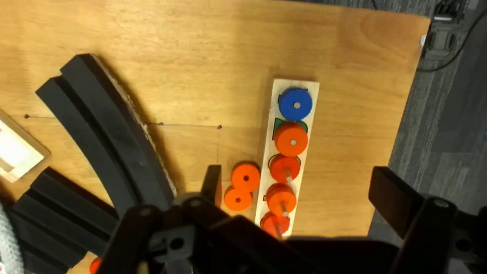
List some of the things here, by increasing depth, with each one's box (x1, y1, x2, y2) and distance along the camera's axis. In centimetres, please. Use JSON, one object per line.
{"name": "black grooved block", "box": [36, 77, 140, 217], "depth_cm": 26.1}
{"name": "black grooved block", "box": [61, 54, 174, 210], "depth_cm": 26.3}
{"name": "blue wooden disc", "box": [279, 88, 313, 121], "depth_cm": 31.2}
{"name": "wooden peg board", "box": [0, 111, 49, 183], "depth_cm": 31.4}
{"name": "orange wooden disc", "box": [274, 122, 308, 157], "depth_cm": 31.4}
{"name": "wooden peg board", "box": [255, 79, 320, 237], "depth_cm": 31.7}
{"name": "black grooved block", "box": [30, 167, 118, 235], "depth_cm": 32.8}
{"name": "orange wooden disc", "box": [269, 155, 300, 183], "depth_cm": 33.7}
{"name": "black grooved block", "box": [13, 190, 110, 256], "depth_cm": 33.9}
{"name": "orange wooden disc", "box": [266, 183, 297, 216], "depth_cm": 34.1}
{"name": "orange wooden disc", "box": [231, 162, 261, 192], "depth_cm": 35.2}
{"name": "black grooved block", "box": [8, 211, 87, 268], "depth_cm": 36.5}
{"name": "orange wooden disc", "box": [260, 212, 290, 237], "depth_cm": 36.6}
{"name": "orange wooden disc", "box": [224, 186, 252, 212], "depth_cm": 36.7}

